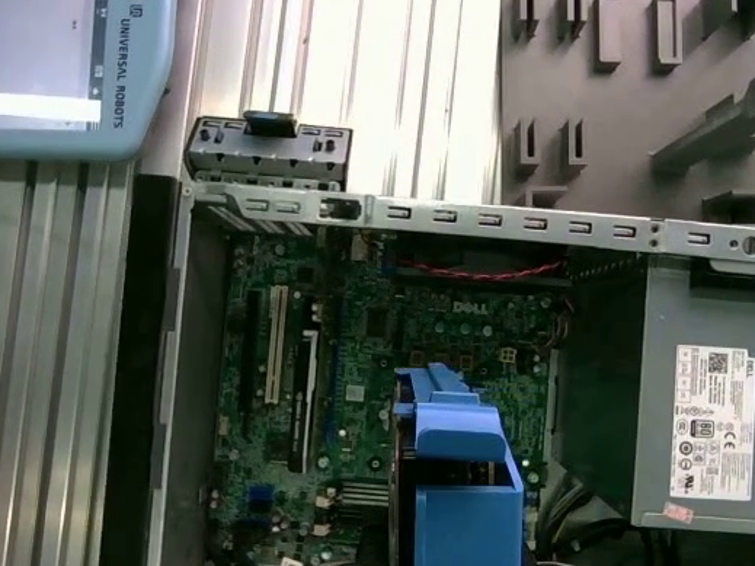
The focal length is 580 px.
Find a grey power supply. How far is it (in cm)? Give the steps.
Pixel: (712, 402)
Edge pixels: (667, 525), (684, 259)
Apparent span = √((684 - 667)² + (525 - 259)²) = 267 px
Actual span ≈ 13.5 cm
Depth = focal length · actual span / apparent span = 580 · 13.5 / 267 = 29.3 cm
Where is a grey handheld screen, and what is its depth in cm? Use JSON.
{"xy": [50, 44], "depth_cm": 41.5}
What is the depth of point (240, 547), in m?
0.409
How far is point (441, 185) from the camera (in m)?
0.453
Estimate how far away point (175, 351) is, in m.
0.277
